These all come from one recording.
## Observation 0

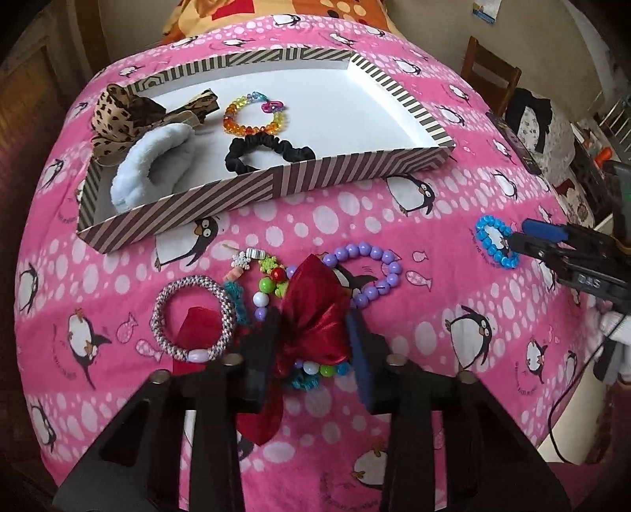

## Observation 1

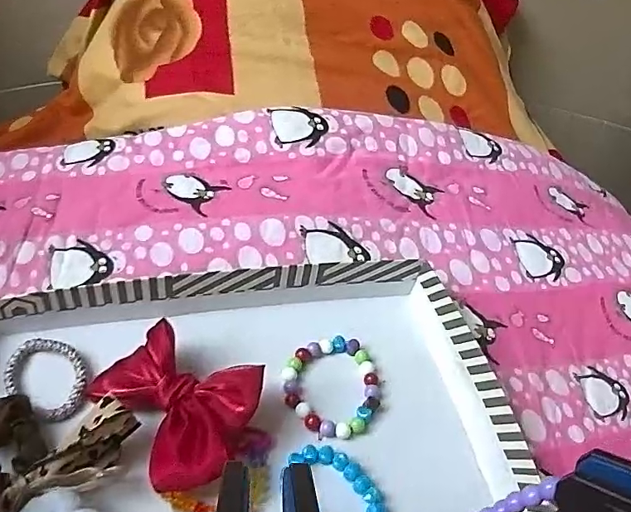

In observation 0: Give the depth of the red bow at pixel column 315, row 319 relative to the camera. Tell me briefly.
Estimated at 11.5 centimetres.
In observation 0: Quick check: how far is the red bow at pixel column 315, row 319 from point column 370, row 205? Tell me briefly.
~11.2 centimetres
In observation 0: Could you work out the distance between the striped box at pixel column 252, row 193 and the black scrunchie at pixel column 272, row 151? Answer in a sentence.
It's about 5.9 centimetres.
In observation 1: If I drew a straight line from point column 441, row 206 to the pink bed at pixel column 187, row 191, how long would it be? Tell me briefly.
~22.0 centimetres
